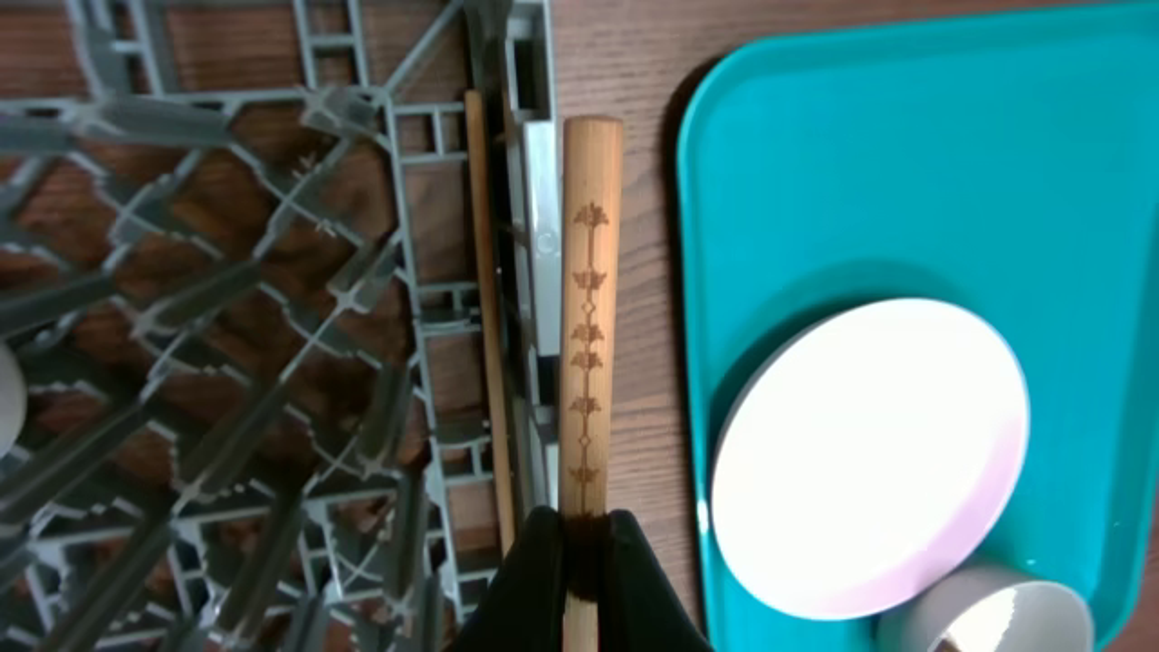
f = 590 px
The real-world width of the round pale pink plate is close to 7.3 inches.
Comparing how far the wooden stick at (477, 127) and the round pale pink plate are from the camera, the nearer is the wooden stick.
